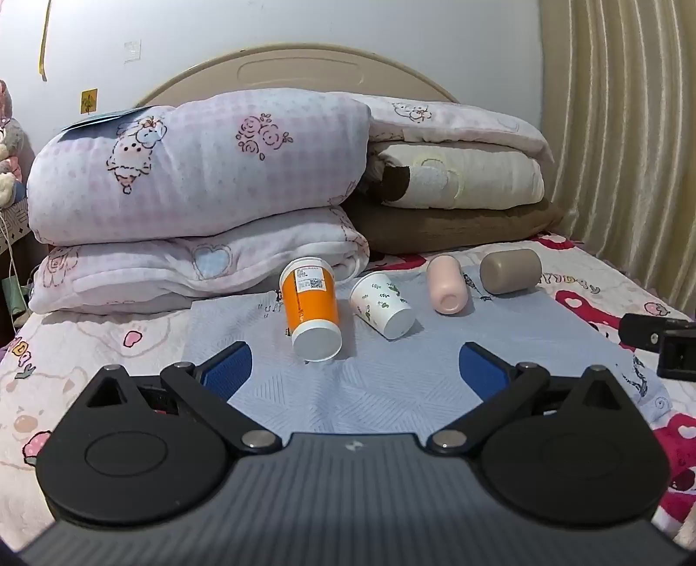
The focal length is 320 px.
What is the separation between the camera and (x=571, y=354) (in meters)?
0.386

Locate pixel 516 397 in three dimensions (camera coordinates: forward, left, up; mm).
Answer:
(73, -44, -33)

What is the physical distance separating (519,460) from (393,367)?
1.156 ft

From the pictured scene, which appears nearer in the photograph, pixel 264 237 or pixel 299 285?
pixel 299 285

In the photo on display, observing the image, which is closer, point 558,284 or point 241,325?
point 241,325

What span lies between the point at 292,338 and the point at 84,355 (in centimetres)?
32.6

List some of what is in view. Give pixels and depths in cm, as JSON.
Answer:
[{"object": "taupe cup", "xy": [510, 271], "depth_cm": 51.8}, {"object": "orange cup", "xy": [311, 307], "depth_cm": 39.4}, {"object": "pale blue mat", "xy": [370, 392], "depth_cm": 35.2}, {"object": "pink cup", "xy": [445, 284], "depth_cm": 48.4}]

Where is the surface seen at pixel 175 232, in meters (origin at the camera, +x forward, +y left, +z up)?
(0.475, 0.286, 0.062)

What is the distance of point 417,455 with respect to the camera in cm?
5.8

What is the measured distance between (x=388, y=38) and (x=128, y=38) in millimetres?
944

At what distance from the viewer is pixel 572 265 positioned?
705mm

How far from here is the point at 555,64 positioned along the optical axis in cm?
101.2

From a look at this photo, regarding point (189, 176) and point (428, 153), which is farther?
point (428, 153)

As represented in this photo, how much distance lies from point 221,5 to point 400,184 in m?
0.896

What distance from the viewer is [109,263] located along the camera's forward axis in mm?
418

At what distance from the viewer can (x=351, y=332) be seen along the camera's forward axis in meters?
0.455

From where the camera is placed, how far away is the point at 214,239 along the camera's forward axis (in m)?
0.516

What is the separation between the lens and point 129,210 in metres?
0.404
